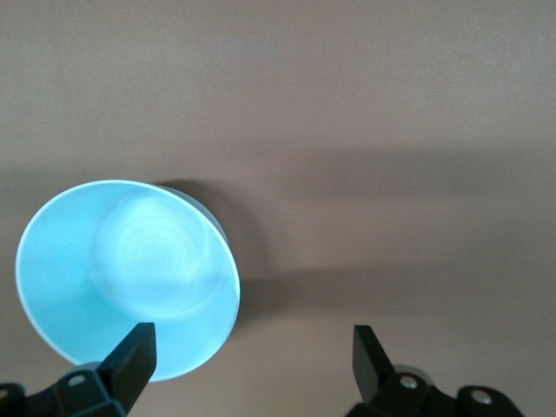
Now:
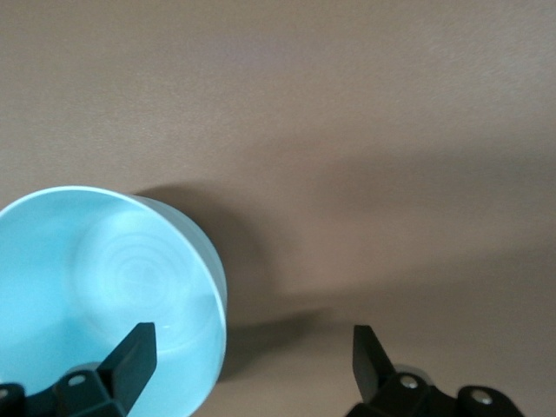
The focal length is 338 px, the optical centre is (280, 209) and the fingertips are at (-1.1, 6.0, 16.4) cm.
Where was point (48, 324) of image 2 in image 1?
[73, 292]
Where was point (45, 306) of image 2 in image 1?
[73, 275]
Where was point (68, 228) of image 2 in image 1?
[94, 212]
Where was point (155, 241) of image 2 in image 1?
[171, 223]
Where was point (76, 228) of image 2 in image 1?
[101, 212]
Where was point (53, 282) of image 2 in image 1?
[78, 258]
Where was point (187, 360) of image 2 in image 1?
[191, 323]
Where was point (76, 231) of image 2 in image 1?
[101, 214]
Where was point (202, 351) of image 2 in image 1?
[205, 316]
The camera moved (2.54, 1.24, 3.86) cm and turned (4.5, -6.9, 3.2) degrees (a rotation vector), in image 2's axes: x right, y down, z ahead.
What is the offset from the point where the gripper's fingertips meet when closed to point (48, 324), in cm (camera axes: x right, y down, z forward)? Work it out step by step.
Match in image 1: (73, 292)
Lens distortion: small
Without the rotation = (73, 292) rotated by (-4.5, 6.9, -3.2) degrees = (127, 325)
Disparity in x = 127 − 48 = 79 px
Pixels from centre = 127 − 280 = -153 px
Depth = (focal length × move right − pixels from centre × move ahead) ÷ disparity = (338 × 2.54 − (-153) × 3.86) ÷ 79 = (858.52 − (-590.58)) ÷ 79 = 1449.1 ÷ 79 = 18.3 cm
Right of the camera ≈ -12.7 cm
Down from the camera ≈ 6.3 cm
Offset = (right, down, depth) − fingertips = (-12.7, 6.3, 18.3) − (-1.1, 6.0, 16.4) = (-11.6, 0.3, 1.9) cm
Between the fingers? no
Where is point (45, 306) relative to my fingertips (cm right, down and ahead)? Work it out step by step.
Match in image 1: (73, 275)
Lens distortion: small
Without the rotation = (73, 275) rotated by (-4.5, 6.9, -3.2) degrees = (127, 308)
Disparity in x = 127 − 45 = 82 px
Pixels from centre = 127 − 280 = -153 px
Depth = (focal length × move right − pixels from centre × move ahead) ÷ disparity = (338 × 2.54 − (-153) × 3.86) ÷ 82 = (858.52 − (-590.58)) ÷ 82 = 1449.1 ÷ 82 = 17.7 cm
Right of the camera ≈ -12.5 cm
Down from the camera ≈ 5.1 cm
Offset = (right, down, depth) − fingertips = (-12.5, 5.1, 17.7) − (-1.1, 6.0, 16.4) = (-11.4, -0.9, 1.3) cm
Between the fingers? no
